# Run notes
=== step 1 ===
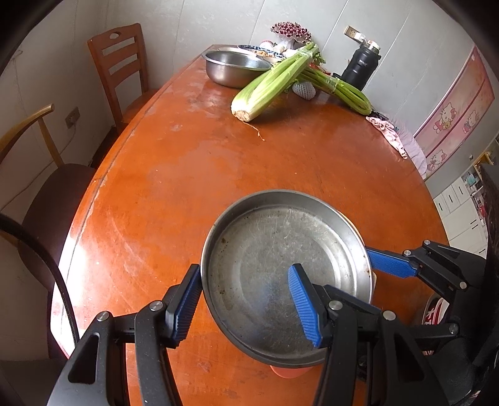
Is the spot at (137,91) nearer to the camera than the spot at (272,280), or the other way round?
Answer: the spot at (272,280)
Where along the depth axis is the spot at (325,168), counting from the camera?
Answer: 11.1 inches
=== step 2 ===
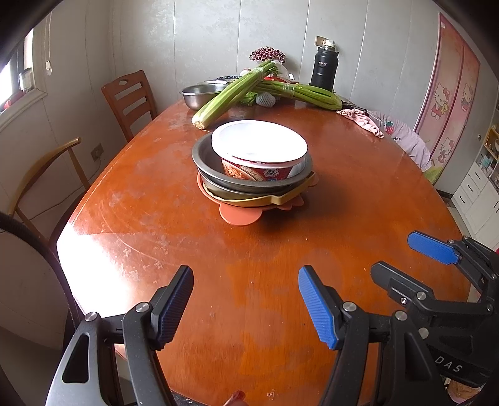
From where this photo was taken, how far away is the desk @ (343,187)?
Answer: 11.7 inches
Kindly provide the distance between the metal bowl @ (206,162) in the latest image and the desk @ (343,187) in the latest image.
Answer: 9.0 inches
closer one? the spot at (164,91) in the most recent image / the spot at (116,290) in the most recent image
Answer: the spot at (116,290) in the most recent image
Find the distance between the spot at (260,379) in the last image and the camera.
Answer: 4.9 inches
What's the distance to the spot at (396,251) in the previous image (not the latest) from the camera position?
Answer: 9.4 inches
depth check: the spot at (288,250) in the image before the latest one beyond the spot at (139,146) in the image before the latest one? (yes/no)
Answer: no
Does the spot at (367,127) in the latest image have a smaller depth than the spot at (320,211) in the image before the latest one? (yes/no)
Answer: no
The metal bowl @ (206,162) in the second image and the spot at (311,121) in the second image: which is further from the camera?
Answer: the spot at (311,121) in the second image
